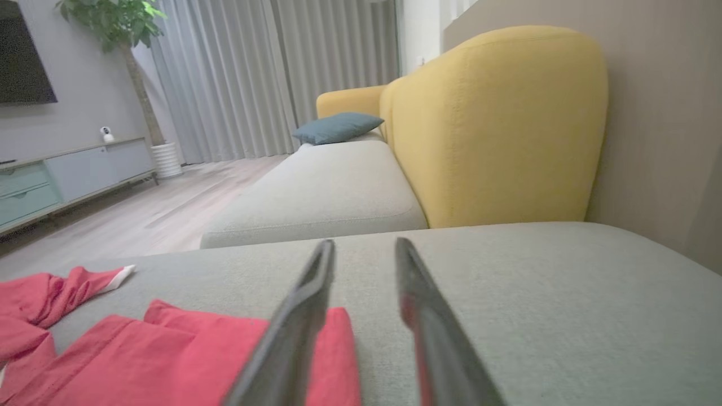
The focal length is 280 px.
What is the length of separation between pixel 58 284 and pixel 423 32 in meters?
2.355

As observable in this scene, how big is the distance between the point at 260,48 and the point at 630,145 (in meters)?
3.818

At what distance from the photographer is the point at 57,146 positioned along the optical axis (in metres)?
2.181

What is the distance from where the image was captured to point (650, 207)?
0.445 metres

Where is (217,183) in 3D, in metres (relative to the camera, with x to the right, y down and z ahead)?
(-1.351, -0.396, 2.599)

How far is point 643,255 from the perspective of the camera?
341mm

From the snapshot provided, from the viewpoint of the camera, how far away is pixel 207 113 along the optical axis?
3576 mm

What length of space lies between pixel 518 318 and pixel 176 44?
14.571 ft

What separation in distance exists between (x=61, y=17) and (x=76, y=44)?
0.223m

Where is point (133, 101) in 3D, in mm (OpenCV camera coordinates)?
(-2498, -1360, 2959)

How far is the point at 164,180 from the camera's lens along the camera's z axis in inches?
118.93

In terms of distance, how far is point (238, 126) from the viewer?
364.2cm

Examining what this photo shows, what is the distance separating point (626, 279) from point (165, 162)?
376.7cm

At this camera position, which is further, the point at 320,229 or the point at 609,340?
the point at 320,229

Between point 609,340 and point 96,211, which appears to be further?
point 96,211

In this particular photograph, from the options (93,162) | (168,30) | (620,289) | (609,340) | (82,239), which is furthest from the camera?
(168,30)

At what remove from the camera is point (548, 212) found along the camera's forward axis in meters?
0.551

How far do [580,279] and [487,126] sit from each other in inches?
11.94

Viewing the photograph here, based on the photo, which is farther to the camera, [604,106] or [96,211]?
[96,211]

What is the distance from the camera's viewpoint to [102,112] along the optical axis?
259.7cm

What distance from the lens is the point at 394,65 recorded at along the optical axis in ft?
10.990

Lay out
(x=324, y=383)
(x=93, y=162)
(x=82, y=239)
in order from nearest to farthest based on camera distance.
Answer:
(x=324, y=383) → (x=82, y=239) → (x=93, y=162)

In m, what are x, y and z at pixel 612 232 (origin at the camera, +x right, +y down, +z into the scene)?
(0.386, 0.011, 0.417)
